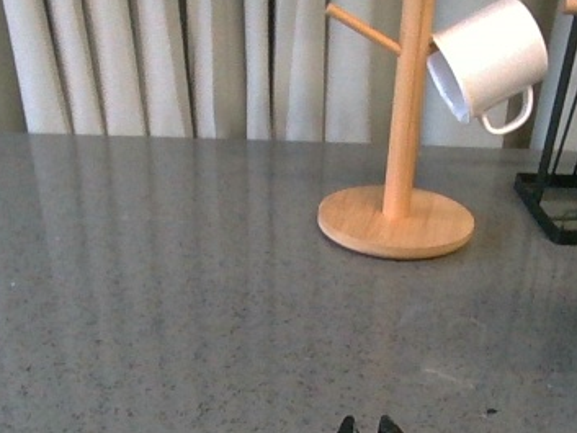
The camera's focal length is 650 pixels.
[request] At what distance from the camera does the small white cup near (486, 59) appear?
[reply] About 0.464 m
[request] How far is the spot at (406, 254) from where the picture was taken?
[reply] About 0.484 m
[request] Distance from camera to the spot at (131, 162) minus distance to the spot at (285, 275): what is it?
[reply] About 0.217 m
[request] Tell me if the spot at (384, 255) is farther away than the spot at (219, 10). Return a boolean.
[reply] False
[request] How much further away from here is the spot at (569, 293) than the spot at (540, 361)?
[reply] About 0.081 m
